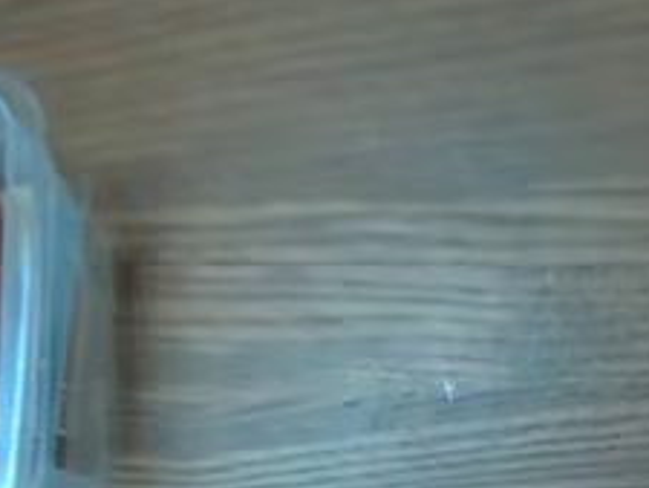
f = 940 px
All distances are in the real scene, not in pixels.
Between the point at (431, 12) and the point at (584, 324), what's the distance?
14 cm
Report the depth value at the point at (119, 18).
38 cm
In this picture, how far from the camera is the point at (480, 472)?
32 cm
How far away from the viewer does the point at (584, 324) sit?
33 cm
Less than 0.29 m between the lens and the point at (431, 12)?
no
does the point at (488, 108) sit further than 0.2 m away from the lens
yes
